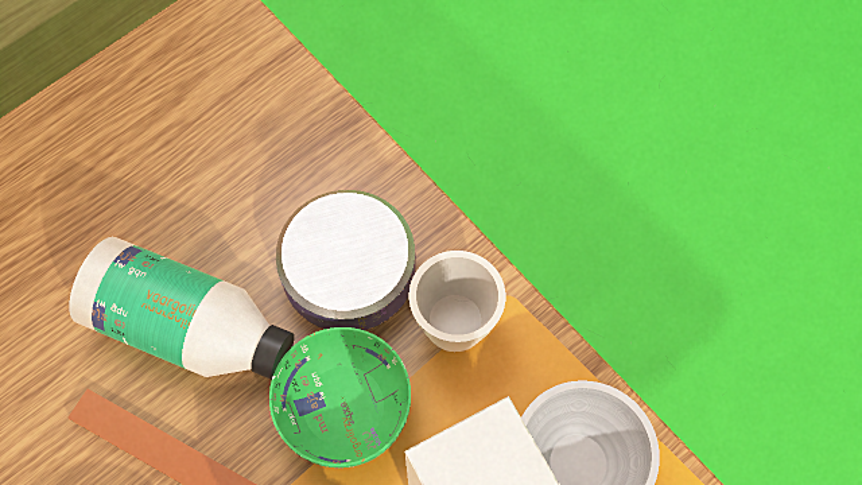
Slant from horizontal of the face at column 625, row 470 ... 47°
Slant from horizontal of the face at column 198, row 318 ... 8°
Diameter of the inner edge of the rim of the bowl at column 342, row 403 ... 7.9 cm
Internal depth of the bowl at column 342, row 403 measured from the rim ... 2.7 cm
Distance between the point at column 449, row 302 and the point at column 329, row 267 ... 7.8 cm
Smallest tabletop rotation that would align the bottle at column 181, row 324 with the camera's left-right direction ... 23°
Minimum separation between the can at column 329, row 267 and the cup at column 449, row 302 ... 0.9 cm
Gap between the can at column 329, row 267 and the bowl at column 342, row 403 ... 0.5 cm
